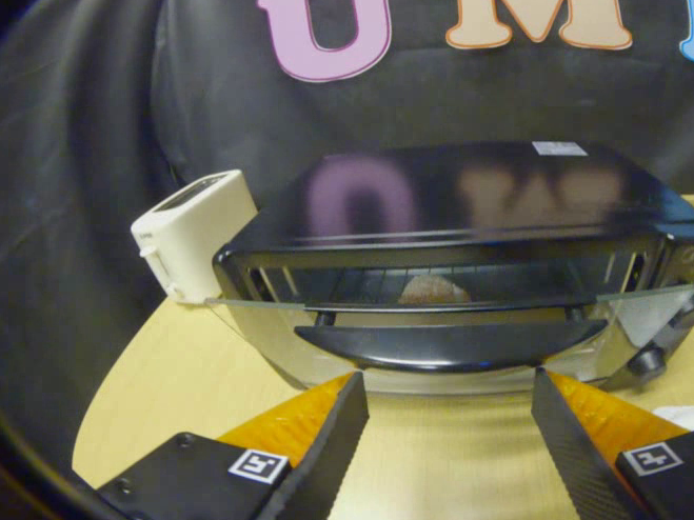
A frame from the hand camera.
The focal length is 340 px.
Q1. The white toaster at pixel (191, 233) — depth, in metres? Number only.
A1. 0.472

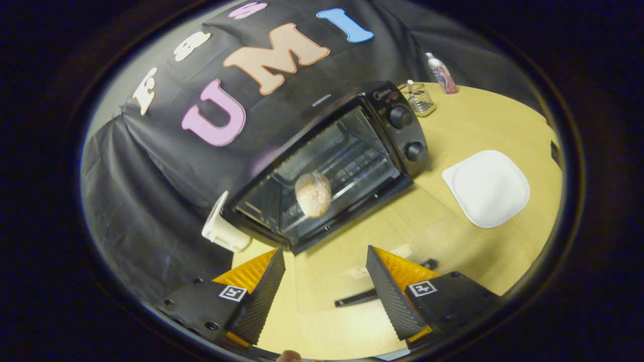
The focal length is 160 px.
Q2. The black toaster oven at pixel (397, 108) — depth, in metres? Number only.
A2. 0.182

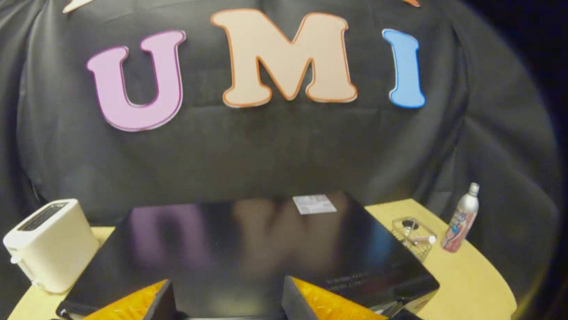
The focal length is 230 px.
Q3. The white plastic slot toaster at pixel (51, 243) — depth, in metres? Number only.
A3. 0.223

